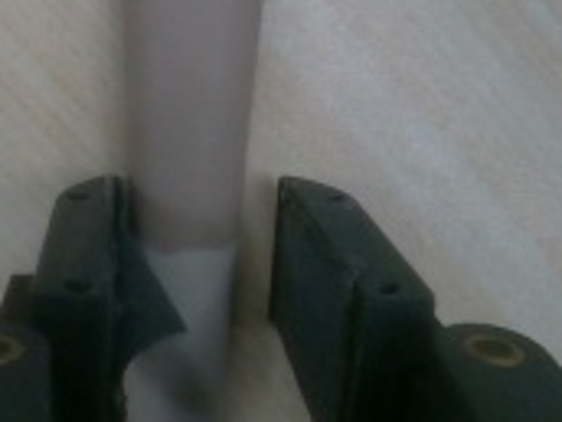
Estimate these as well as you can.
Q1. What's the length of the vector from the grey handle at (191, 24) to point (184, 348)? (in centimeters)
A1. Approximately 4.2 centimeters.

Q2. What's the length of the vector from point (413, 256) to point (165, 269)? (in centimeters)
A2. Approximately 5.0 centimeters.

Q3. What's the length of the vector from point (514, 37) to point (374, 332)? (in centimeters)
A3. Approximately 7.2 centimeters.

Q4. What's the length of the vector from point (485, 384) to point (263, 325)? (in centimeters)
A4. Approximately 4.1 centimeters.

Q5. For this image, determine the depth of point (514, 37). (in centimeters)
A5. I'd estimate 12.7 centimeters.

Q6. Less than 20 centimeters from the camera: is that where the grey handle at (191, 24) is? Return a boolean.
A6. True

